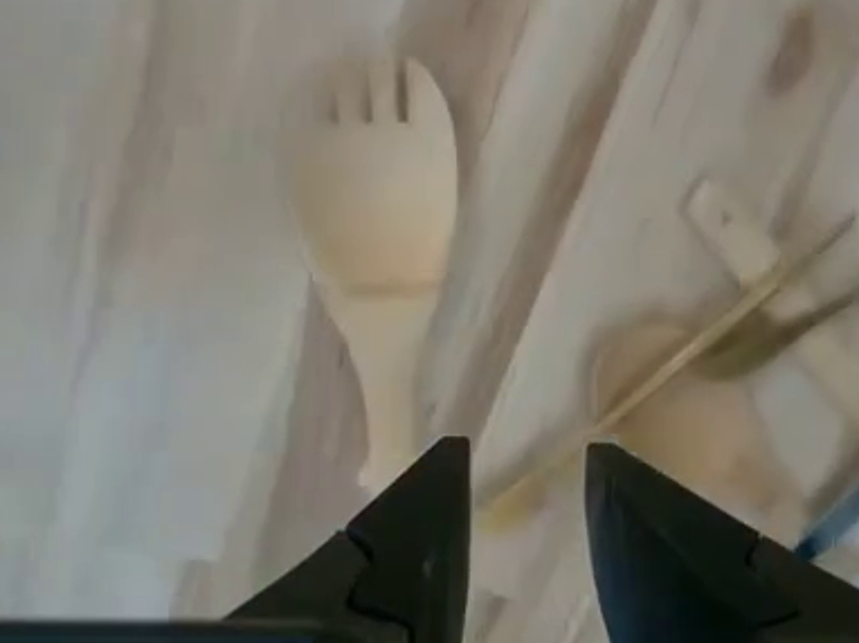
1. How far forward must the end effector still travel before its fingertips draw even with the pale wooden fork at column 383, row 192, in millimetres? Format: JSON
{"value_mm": 174}
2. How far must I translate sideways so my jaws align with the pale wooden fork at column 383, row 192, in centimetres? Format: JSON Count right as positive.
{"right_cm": -3.9}
